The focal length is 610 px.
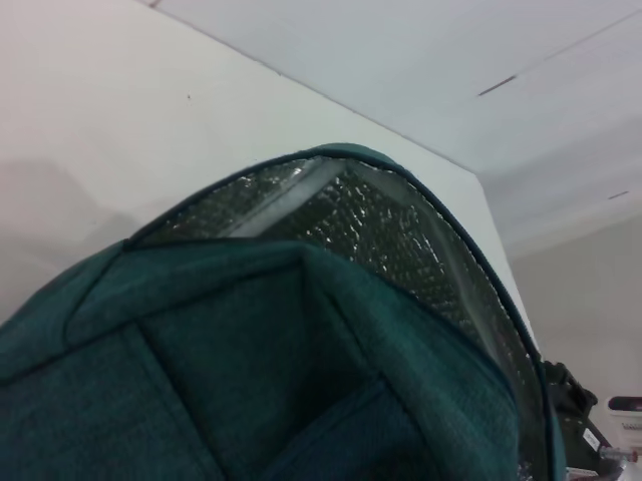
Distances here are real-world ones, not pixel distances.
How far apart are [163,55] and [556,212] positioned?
3.408ft

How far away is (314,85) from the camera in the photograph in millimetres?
592

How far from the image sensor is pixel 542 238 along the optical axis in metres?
1.50

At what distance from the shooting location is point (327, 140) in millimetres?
595

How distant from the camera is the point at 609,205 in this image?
1.32 m

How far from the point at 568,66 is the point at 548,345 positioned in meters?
1.13

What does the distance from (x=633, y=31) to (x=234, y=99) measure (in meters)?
0.42

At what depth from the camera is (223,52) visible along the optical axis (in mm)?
502

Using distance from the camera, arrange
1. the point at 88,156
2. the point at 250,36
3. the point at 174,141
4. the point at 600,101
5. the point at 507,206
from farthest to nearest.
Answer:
the point at 507,206, the point at 600,101, the point at 250,36, the point at 174,141, the point at 88,156

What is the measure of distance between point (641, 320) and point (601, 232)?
234 mm

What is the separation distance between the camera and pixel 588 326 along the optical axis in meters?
1.59

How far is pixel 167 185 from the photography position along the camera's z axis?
1.290ft

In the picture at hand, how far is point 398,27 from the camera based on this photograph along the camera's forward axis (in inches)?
20.97

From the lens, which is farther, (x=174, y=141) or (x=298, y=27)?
(x=298, y=27)

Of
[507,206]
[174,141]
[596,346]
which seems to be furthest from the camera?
[596,346]

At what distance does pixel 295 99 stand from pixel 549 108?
36.7 cm

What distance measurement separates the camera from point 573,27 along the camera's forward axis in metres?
0.59

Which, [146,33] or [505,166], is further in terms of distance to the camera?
[505,166]

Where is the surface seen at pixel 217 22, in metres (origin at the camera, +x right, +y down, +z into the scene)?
(-0.075, -0.171, 0.475)

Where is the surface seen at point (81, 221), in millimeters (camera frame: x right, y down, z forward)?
(-125, -11, 331)

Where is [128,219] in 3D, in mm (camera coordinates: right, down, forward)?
(-108, -14, 358)

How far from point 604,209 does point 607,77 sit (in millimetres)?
715

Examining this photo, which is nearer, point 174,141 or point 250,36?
point 174,141
